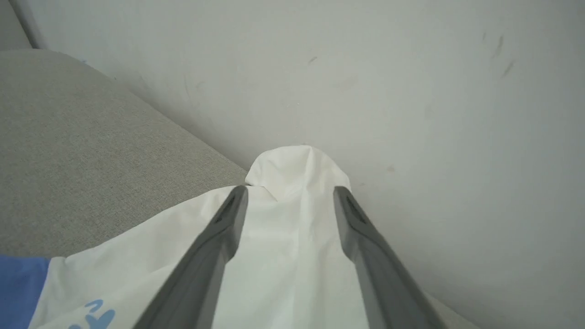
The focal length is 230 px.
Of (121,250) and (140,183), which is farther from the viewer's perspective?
(140,183)

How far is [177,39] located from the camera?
1.157ft

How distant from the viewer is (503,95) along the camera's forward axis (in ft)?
0.629

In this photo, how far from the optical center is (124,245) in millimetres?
183

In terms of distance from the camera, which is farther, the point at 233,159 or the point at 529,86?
the point at 233,159

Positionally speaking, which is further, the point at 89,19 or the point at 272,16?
the point at 89,19

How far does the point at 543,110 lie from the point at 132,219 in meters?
0.381

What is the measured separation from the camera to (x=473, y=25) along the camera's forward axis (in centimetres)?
17.8

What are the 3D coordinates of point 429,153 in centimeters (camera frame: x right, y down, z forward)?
(15.5, -1.2, 25.3)

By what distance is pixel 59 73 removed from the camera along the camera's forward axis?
361 millimetres

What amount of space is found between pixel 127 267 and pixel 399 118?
0.954 ft

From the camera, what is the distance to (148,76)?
0.443 metres

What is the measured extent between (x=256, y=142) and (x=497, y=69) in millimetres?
313

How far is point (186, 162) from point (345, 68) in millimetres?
227

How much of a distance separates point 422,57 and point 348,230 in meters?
0.203

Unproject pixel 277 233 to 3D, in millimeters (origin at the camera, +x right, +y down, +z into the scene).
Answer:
(-13, 66, 213)

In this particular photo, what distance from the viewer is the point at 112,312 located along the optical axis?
144 mm

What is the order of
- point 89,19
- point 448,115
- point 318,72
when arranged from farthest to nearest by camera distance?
point 89,19 > point 318,72 > point 448,115

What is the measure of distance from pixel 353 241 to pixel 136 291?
0.549 ft

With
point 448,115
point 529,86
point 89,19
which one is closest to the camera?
point 529,86

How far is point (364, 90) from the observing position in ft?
0.828

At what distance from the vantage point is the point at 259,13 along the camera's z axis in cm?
26.4

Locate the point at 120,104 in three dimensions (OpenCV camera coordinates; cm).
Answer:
(-26.5, -9.2, 34.4)
